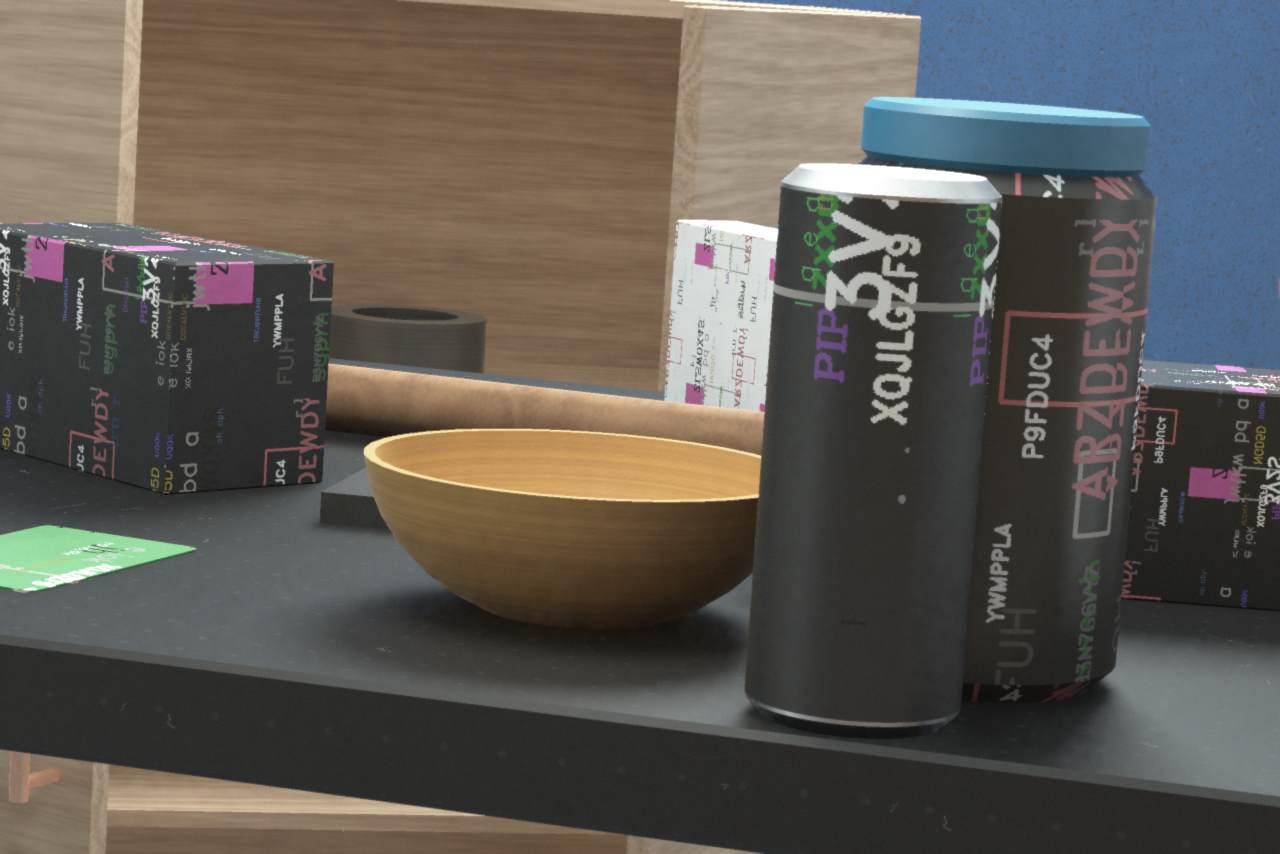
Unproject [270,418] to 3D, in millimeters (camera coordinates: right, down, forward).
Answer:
(-123, -3, 1058)

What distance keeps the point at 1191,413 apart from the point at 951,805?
0.793ft

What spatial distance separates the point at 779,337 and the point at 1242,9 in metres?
3.273

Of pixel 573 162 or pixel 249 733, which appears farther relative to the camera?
pixel 573 162

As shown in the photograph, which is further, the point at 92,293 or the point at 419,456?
the point at 92,293

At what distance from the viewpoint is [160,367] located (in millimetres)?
1032

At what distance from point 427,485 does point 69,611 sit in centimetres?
10.1

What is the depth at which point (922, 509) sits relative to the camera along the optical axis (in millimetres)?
752

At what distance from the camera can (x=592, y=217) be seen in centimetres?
240.6

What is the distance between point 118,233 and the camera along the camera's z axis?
111.4cm

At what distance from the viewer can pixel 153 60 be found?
2.331 metres

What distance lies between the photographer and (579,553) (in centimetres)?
83.4

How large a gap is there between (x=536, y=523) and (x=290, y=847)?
165.2 centimetres

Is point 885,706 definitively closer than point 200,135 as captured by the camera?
Yes

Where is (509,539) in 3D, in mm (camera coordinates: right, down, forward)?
(-34, 30, 836)

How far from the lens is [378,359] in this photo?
2.205 metres

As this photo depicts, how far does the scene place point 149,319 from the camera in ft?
3.395
